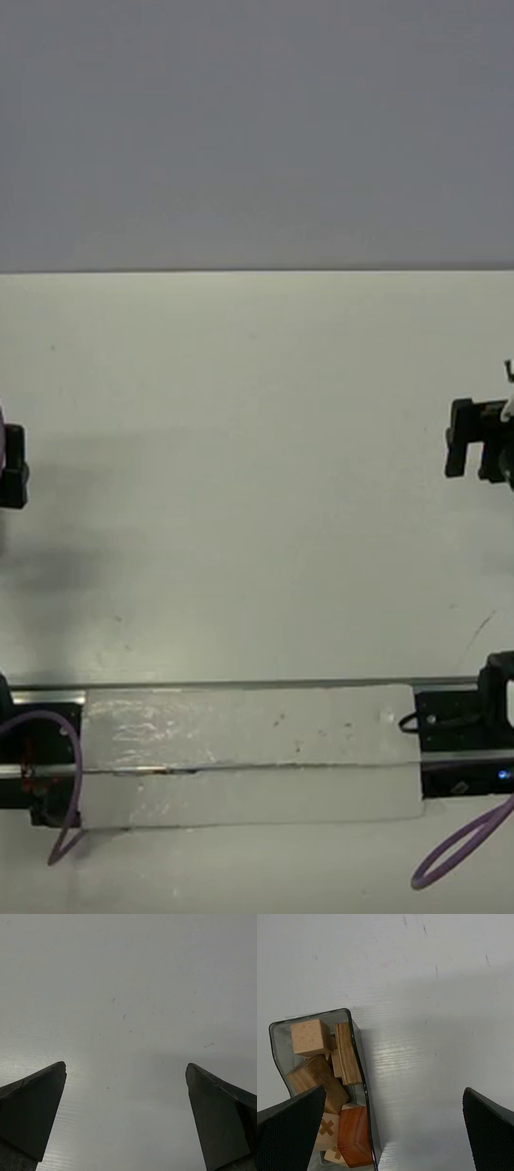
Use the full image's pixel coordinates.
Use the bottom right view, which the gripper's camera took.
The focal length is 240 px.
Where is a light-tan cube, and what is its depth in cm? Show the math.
Location: (309, 1036)
Edge pixels: (292, 1042), (330, 1034)
Size in pixels = √((330 − 292)² + (1042 − 1034)²) = 39 px
Real size ≈ 3.6 cm
Distance = focal length × real size / size in pixels = 240 × 3.6 / 39 = 22.2 cm
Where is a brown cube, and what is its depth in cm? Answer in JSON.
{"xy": [317, 1078], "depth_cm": 23.5}
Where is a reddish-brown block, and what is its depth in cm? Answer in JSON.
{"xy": [355, 1136], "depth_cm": 22.7}
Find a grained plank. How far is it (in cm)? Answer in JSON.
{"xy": [348, 1053], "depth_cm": 22.6}
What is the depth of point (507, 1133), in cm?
8.4
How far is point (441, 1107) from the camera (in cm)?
27.9
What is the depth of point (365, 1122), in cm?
23.6
